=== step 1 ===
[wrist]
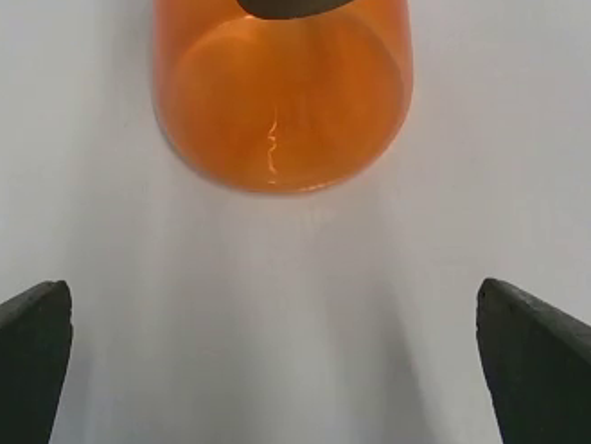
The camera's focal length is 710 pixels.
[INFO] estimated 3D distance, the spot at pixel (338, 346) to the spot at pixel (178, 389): 0.05 m
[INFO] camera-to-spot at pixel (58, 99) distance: 0.25 m
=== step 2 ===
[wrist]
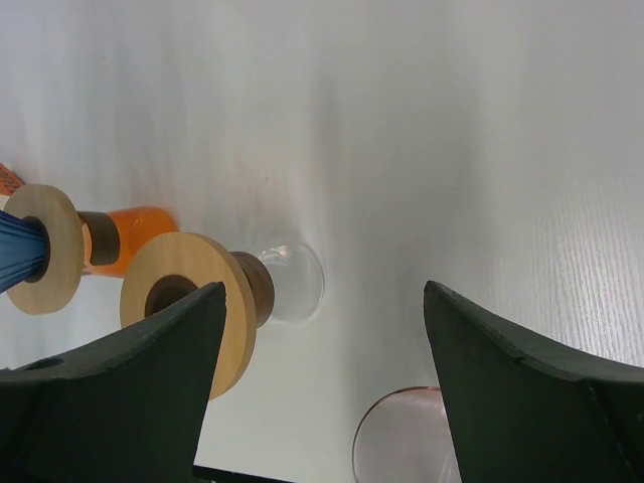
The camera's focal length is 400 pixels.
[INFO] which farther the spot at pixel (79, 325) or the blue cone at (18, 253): the spot at pixel (79, 325)
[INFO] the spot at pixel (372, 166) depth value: 0.36 m
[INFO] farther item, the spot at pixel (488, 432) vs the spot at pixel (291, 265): the spot at pixel (291, 265)
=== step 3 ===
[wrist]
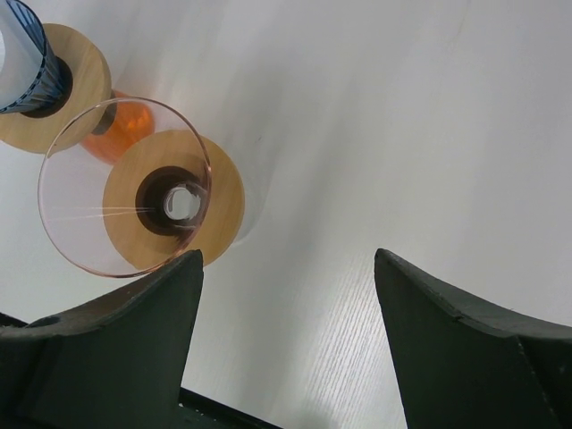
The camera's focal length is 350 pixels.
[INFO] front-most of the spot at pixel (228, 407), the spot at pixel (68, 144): the spot at pixel (68, 144)
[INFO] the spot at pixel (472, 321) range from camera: 0.07 m
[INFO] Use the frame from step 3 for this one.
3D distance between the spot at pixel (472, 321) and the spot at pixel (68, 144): 0.26 m
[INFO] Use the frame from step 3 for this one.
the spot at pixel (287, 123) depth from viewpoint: 0.44 m
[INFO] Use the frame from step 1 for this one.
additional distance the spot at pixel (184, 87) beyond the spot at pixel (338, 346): 0.03 m
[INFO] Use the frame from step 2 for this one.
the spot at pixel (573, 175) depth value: 0.29 m
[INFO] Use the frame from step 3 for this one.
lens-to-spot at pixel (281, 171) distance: 0.43 m
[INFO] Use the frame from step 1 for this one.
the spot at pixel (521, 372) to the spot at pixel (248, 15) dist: 0.12 m
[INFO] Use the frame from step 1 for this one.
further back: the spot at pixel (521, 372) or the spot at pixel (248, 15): the spot at pixel (248, 15)
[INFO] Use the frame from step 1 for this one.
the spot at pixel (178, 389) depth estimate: 0.20 m
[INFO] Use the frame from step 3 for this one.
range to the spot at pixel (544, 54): 0.42 m
